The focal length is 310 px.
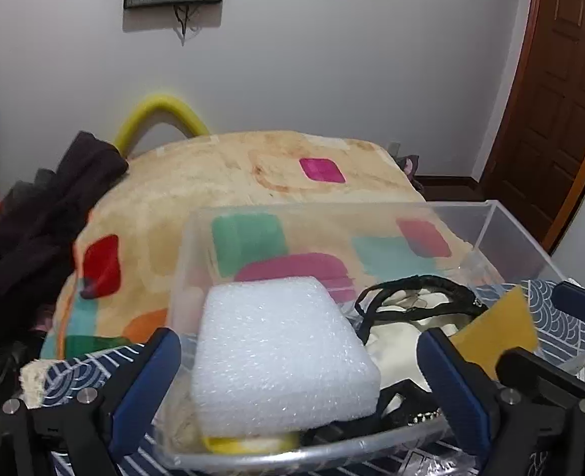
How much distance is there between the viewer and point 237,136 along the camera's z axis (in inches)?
28.41

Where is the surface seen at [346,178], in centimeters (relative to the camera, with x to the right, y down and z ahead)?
(11.7, -12.9, 65.4)

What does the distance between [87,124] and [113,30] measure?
437 millimetres

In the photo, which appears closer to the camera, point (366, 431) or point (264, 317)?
point (366, 431)

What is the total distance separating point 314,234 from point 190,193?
0.31m

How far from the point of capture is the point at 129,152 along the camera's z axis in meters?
1.25

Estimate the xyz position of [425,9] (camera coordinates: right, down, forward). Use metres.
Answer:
(0.691, -1.214, 1.188)

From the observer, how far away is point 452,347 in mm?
90

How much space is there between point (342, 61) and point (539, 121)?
135.2cm

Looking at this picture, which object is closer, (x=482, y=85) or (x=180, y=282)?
(x=180, y=282)

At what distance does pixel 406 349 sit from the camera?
0.17m

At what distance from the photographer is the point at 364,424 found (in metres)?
0.12

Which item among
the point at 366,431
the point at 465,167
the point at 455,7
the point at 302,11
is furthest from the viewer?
the point at 465,167

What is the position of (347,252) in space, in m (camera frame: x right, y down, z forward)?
(0.042, 0.011, 0.236)

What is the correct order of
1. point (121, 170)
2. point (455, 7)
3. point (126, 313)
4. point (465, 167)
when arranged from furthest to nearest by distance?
1. point (465, 167)
2. point (455, 7)
3. point (121, 170)
4. point (126, 313)

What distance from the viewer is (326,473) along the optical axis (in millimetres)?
138

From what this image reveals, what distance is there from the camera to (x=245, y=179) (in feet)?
1.81

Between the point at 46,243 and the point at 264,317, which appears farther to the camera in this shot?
the point at 46,243

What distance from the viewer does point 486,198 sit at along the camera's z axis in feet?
6.52

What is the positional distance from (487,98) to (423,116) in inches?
24.33

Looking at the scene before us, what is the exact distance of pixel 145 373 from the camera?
0.267 ft

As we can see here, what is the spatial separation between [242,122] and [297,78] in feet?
1.07

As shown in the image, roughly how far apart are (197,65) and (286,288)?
1.27 m
